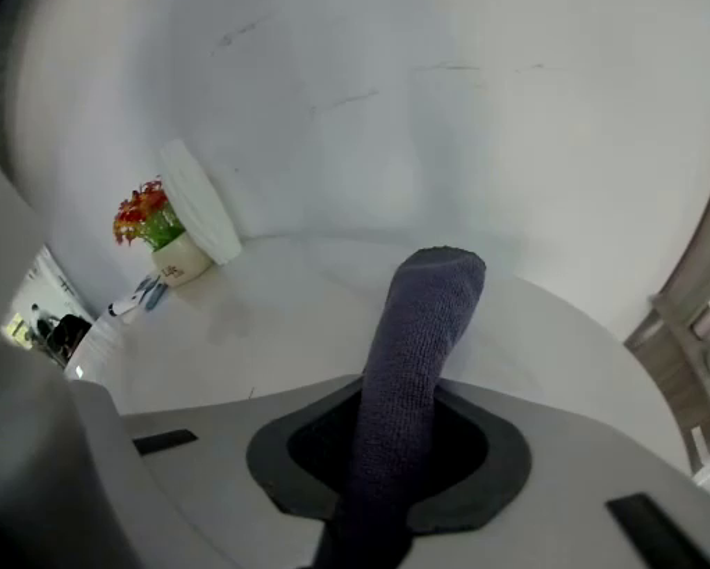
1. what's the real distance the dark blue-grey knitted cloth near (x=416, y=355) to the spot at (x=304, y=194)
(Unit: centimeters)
29.9
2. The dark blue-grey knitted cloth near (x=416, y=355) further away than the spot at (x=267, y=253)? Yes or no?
no
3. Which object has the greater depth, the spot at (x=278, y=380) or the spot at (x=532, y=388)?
spot at (x=278, y=380)
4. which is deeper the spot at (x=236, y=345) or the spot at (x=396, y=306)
spot at (x=236, y=345)
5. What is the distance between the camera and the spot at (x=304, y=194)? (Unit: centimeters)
31.0
